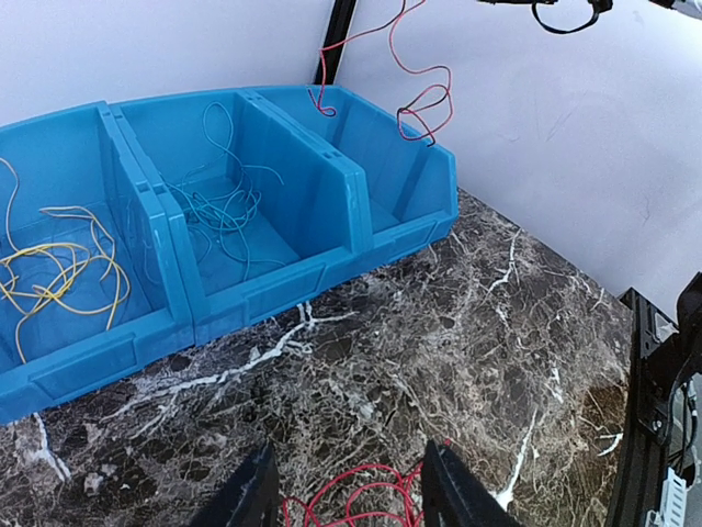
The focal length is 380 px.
Query: Tool tip moves 0.6 m along its heading. Still short of the blue bin @ (310,230) afterwards? Reply YES or NO.
Result: NO
Query: In order to align with the blue bin @ (310,230), should the arm translate left or right?
Result: left
